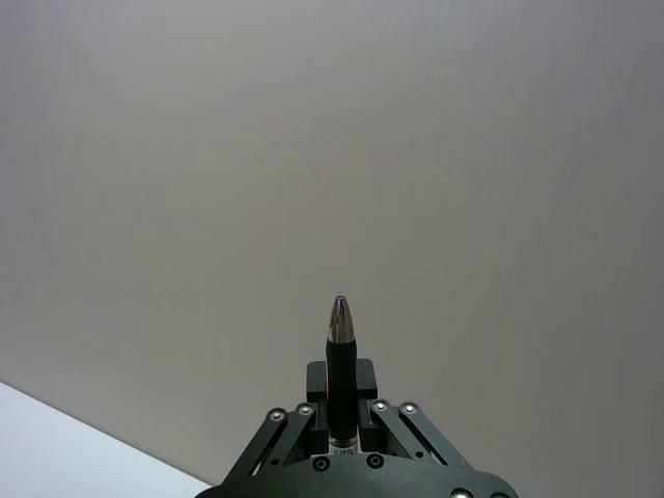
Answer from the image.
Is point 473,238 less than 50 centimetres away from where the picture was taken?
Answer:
Yes.
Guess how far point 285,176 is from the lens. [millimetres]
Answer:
382 millimetres.
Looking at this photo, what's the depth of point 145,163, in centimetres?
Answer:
45.2 centimetres.
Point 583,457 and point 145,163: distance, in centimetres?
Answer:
48.5 centimetres.
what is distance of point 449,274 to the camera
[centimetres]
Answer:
32.5 centimetres.
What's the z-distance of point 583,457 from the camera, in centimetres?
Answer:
29.1 centimetres.
